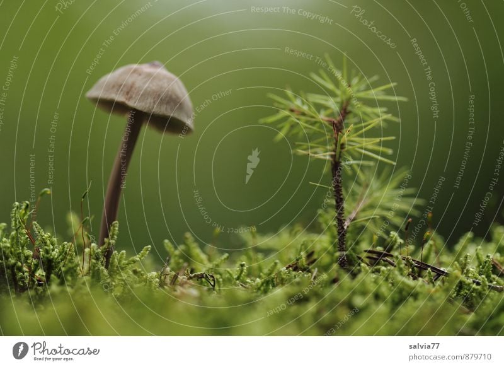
[request] Depth estimate for the mushroom at pixel (140, 108), please. Answer in a sentence.
[reply] I'd estimate 15.0 cm.
[request] Depth estimate for the brown woody stem at pixel (339, 186), please. Answer in a sentence.
[reply] I'd estimate 14.6 cm.
[request] Depth estimate for the conifer seedling at pixel (337, 128), please. Answer in a sentence.
[reply] I'd estimate 14.9 cm.
[request] Depth estimate for pixel (28, 293), please. Answer in a sentence.
[reply] I'd estimate 12.9 cm.
[request] Depth estimate for the mushroom stem at pixel (119, 178), please. Answer in a sentence.
[reply] I'd estimate 15.8 cm.
